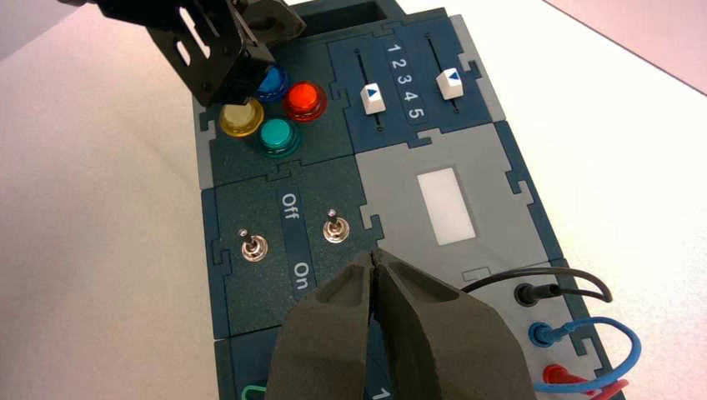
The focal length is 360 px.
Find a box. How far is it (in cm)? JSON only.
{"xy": [251, 301], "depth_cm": 22.0}
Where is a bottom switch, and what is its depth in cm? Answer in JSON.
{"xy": [252, 247], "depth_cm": 23.0}
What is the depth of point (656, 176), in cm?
31.2
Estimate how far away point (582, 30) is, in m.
0.368
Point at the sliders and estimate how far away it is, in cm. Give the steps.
Pixel: (372, 97)
Edges: (368, 84), (376, 113)
Size in pixels = √((376 − 368)² + (113 − 84)²) = 30 px
True size ≈ 2.1 cm
Distance from the camera = focal length × true size ÷ size in pixels = 360 × 2.1 ÷ 30 = 25.2 cm
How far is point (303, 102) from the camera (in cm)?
25.4
